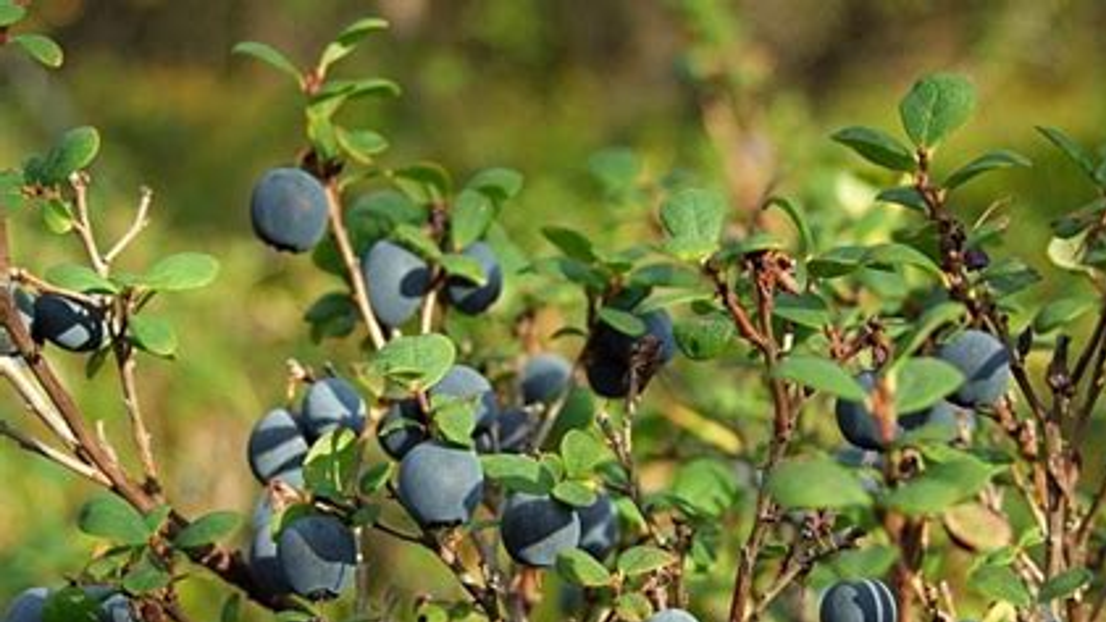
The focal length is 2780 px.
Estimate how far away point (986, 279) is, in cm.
29.6
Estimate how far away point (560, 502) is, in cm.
30.3
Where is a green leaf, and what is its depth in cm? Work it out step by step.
Pixel: (941, 486)
Edges: (889, 505), (996, 468)
Span in the image = √((996 - 889)² + (505 - 468)²) = 113 px
Physical span ≈ 1.0 cm
Depth = focal length · physical span / span in the image = 2780 · 1.0 / 113 = 24.6 cm
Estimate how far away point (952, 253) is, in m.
0.293
